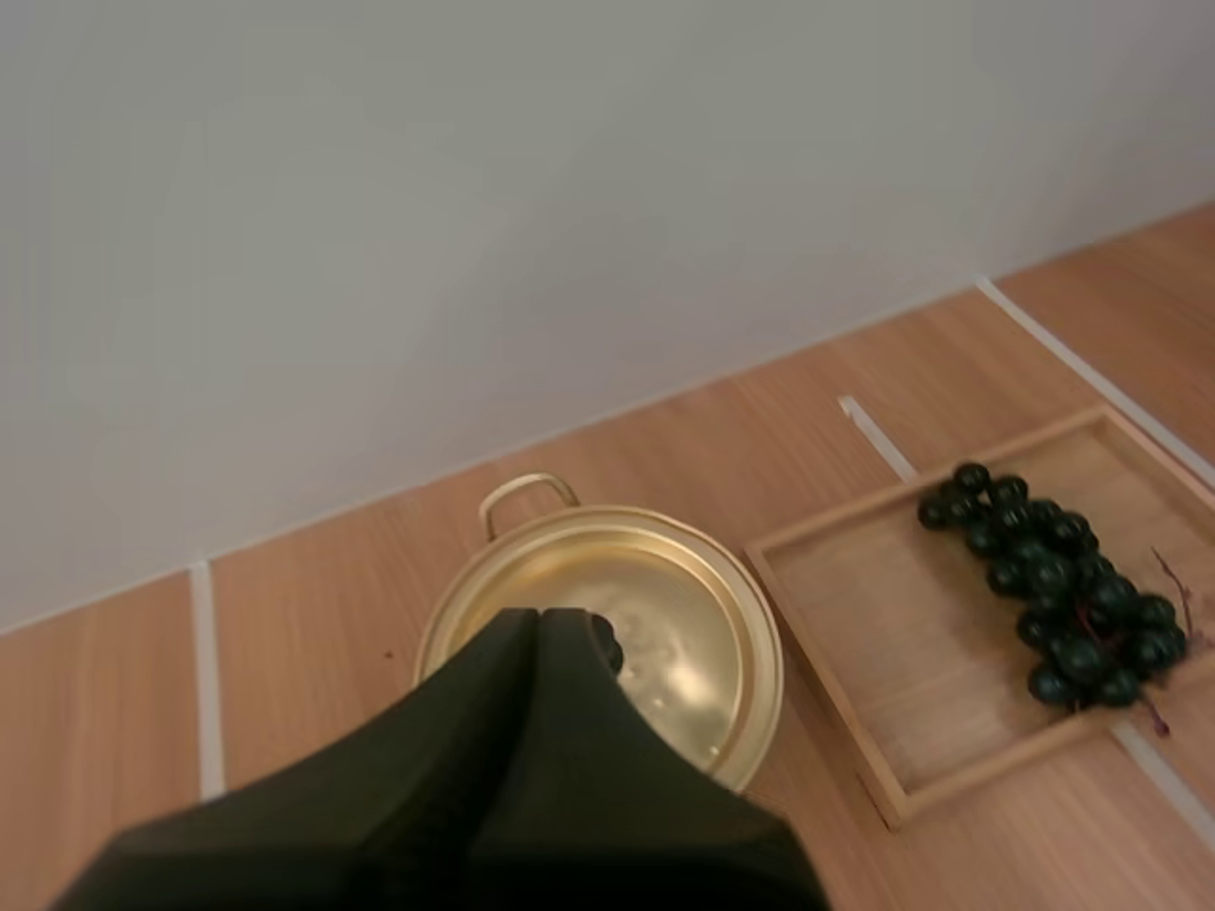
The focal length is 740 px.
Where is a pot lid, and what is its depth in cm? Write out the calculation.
Position in the image: (665, 617)
Endpoints: (462, 571), (782, 679)
Apparent size = √((782 - 462)² + (679 - 571)²) = 338 px
True size ≈ 16.6 cm
Depth = focal length × true size / apparent size = 740 × 16.6 / 338 = 36.3 cm
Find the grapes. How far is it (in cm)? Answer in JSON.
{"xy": [1052, 589], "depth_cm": 35.9}
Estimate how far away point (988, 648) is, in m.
0.40
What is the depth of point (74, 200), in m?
0.30
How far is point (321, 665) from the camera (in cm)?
43.4
